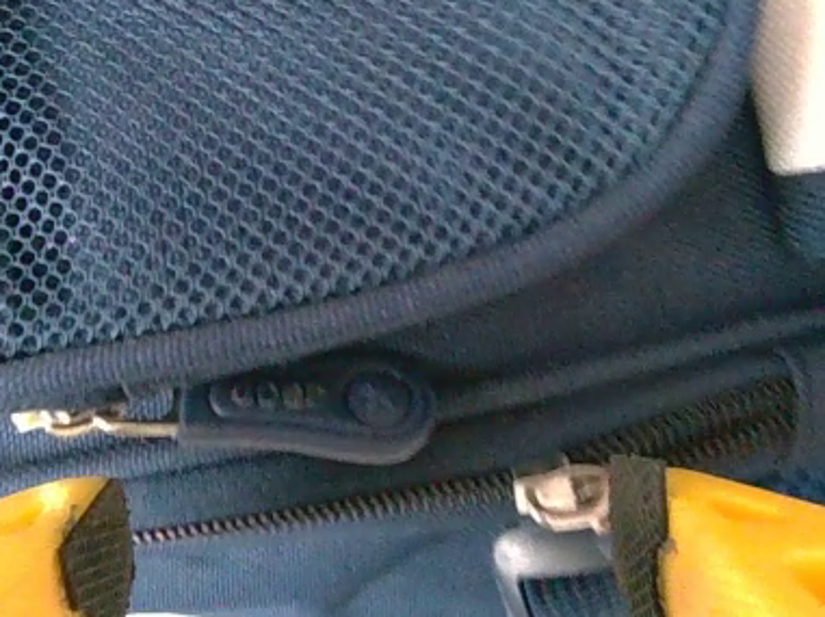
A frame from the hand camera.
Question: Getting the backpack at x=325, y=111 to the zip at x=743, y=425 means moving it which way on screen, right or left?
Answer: right

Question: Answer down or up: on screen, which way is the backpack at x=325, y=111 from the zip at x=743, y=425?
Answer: up

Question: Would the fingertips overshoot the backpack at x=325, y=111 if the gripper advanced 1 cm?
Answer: no

